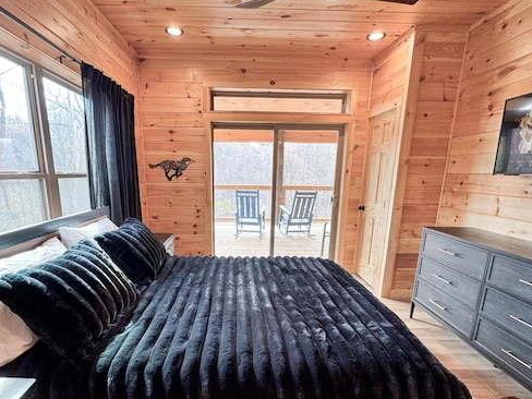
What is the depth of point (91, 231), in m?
1.823
